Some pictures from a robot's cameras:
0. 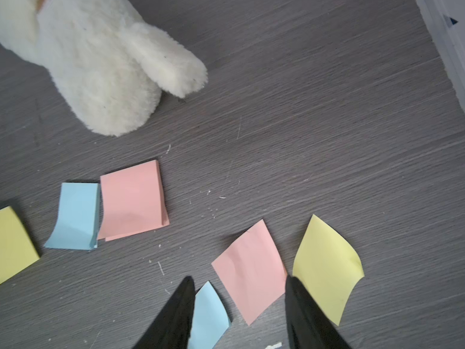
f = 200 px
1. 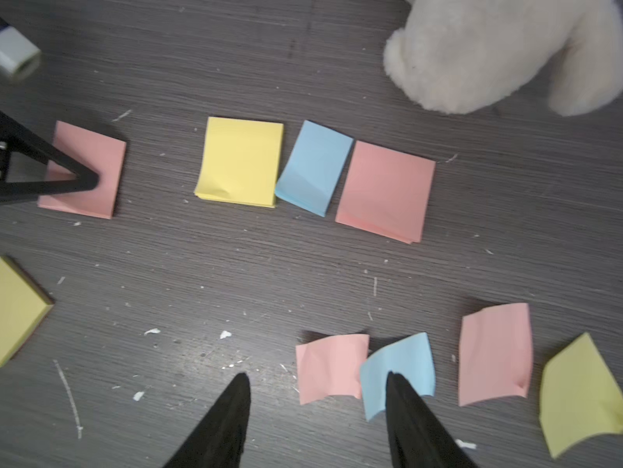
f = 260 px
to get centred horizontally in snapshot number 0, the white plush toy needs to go right.
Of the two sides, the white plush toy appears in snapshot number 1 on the right.
